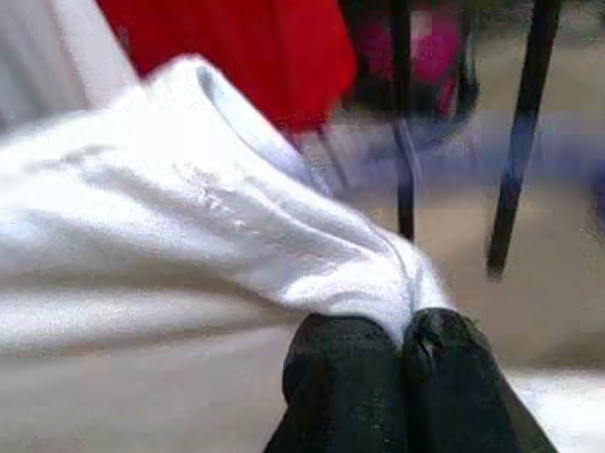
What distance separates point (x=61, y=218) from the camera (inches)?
3.5 inches
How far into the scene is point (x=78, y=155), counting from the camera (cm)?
8.8 centimetres
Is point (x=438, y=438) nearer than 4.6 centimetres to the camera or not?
No
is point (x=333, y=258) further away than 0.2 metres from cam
No
